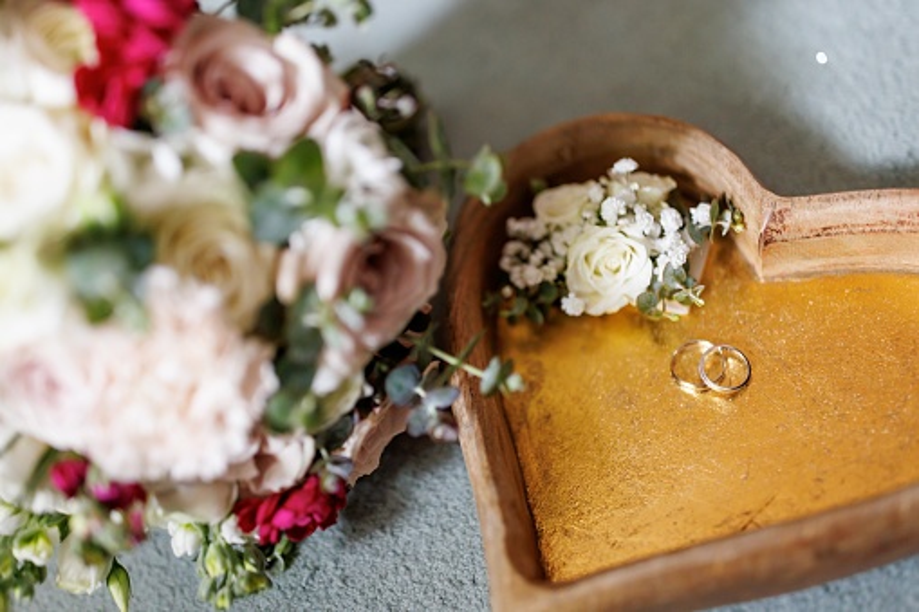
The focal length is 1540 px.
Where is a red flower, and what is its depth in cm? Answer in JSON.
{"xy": [291, 511], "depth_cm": 55.1}
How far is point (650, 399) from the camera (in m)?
0.62
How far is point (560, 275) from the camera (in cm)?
64.3
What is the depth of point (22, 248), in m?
0.46
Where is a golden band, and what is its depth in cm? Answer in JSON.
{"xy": [686, 381], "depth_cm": 62.1}
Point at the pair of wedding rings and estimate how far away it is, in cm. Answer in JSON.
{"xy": [710, 367], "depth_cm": 62.1}
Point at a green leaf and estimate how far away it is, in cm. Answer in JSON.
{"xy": [486, 177], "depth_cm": 51.5}
